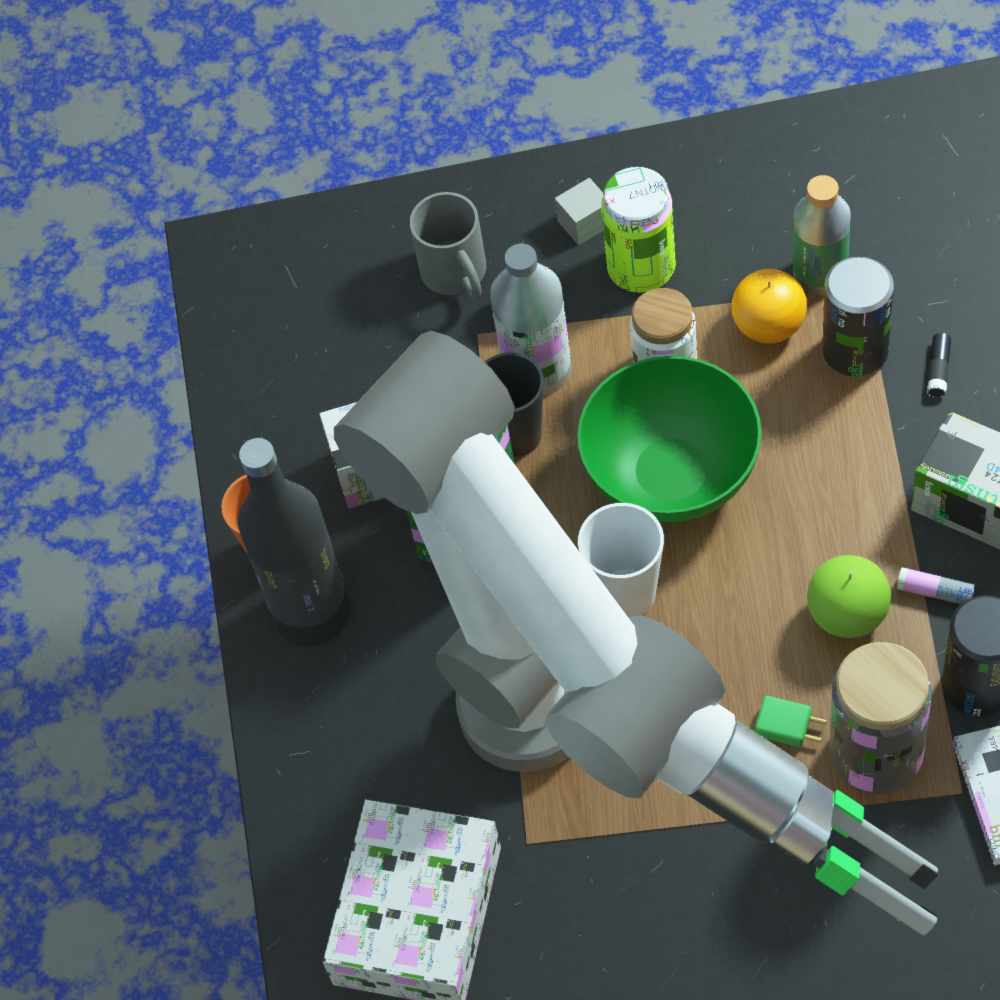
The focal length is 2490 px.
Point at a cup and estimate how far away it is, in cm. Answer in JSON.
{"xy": [624, 553], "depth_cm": 238.4}
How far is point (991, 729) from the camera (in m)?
2.272
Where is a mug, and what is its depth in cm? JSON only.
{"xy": [448, 244], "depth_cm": 261.7}
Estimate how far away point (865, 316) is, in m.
2.394
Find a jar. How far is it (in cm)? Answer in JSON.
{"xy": [638, 229], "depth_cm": 247.1}
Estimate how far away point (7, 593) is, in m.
3.306
